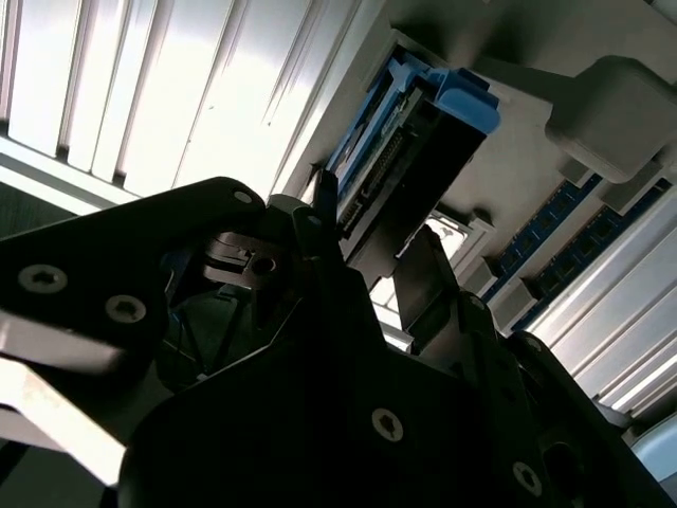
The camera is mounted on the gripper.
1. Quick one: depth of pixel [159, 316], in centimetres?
6.9
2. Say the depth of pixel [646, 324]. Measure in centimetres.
33.5
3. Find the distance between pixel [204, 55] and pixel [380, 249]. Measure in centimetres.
19.2
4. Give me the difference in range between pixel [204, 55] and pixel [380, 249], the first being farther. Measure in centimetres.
11.8
